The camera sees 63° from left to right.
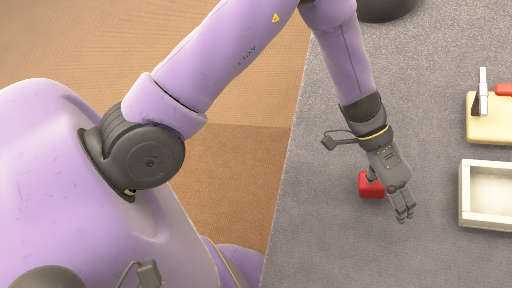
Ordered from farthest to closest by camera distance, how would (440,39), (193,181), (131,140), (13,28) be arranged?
(13,28) > (193,181) > (440,39) > (131,140)

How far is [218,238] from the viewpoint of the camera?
5.869ft

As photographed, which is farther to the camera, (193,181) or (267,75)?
(267,75)

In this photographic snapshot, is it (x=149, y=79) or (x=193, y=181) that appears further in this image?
(x=193, y=181)

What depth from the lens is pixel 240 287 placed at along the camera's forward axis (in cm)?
121.7

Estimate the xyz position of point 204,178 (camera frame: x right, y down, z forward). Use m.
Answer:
(-0.239, 0.160, 1.954)

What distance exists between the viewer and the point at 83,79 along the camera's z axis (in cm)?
251.9

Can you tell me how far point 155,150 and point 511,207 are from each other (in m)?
0.70

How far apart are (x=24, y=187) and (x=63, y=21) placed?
273.5cm

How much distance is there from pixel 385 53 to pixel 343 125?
0.792 ft

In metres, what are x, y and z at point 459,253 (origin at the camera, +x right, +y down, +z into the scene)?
(0.396, 0.213, 0.818)

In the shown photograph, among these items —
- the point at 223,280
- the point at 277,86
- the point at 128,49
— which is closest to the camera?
the point at 223,280

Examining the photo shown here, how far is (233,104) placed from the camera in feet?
7.03

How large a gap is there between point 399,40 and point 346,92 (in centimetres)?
50.3

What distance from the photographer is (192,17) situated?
100.59 inches

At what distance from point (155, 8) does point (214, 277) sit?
2285mm

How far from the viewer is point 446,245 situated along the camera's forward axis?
2.725 feet

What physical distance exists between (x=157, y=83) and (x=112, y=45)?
89.73 inches

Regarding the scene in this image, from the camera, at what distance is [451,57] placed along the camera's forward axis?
1043 millimetres

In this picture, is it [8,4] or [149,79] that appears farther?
[8,4]

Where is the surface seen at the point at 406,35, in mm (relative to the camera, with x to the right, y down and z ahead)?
(398, -287, 1111)

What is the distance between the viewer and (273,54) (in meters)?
2.24

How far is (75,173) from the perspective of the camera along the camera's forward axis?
19.58 inches
